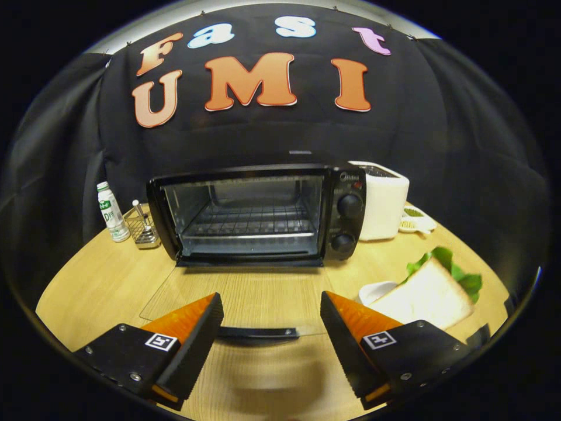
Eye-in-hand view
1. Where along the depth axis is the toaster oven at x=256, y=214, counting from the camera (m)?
0.44 metres.
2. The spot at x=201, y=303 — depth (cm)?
11 centimetres.
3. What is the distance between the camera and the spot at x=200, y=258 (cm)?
30 centimetres.
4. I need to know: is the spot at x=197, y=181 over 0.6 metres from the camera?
No.
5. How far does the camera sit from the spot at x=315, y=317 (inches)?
9 inches.
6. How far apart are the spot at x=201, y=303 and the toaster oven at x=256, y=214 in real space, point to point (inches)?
13 inches.
